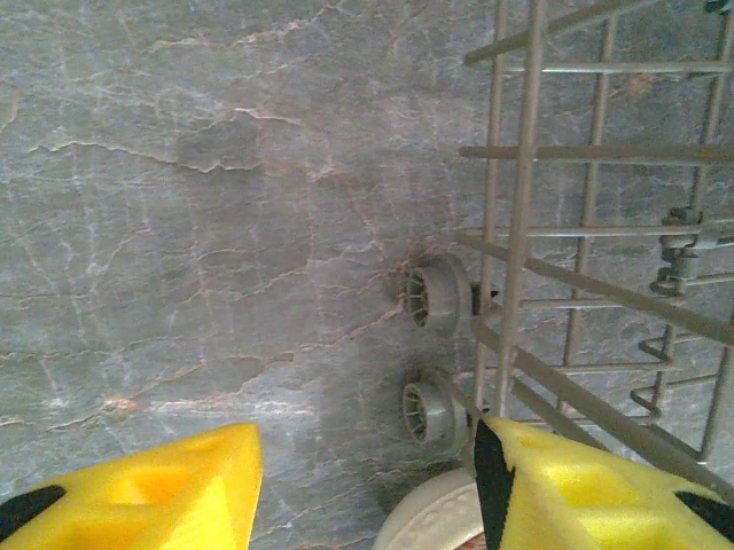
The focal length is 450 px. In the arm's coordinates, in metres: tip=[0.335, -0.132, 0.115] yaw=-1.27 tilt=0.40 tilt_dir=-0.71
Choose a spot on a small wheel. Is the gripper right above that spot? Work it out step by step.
Small wheel: at (437, 287)
Going straight down, the gripper lands at: (286, 305)
Gap right in the picture ≈ 0.055 m
Gap up in the picture ≈ 0.009 m
Picture right, in the arm's axes = (cos(yaw), sin(yaw)) = (cos(-1.27), sin(-1.27)) = (0.296, -0.955)
Picture up, in the arm's axes = (-sin(yaw), cos(yaw)) = (0.955, 0.296)
Move = gap right × picture right + gap up × picture up = 0.055 × (0.296, -0.955) + 0.009 × (0.955, 0.296) = (0.025, -0.050) m
Goal = tip + move = (0.335, -0.132) + (0.025, -0.050) = (0.360, -0.182) m
Length of the move = √(0.025² + (-0.050)²) = 0.056 m
Lined up (within 0.02 m)? 0.056 ≥ 0.02, so no
